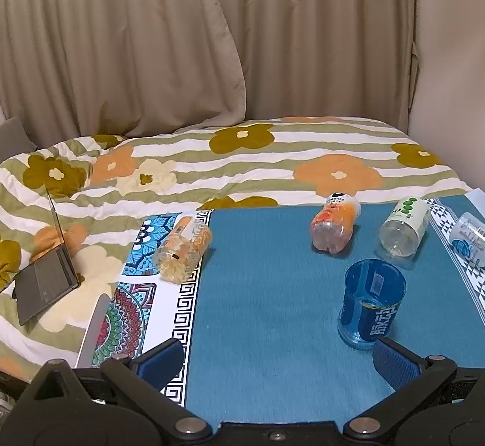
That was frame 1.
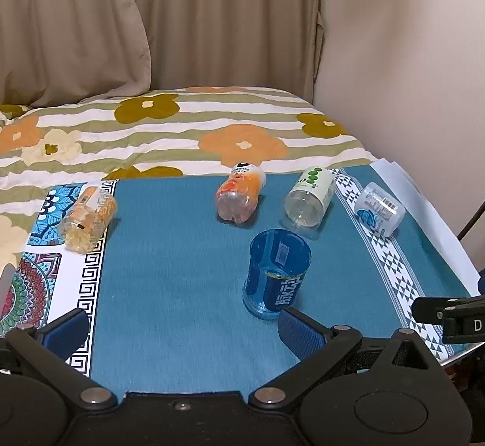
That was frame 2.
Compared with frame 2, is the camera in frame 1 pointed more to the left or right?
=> left
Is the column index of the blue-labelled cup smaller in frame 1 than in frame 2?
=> no
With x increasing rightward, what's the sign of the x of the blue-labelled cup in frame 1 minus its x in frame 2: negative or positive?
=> positive
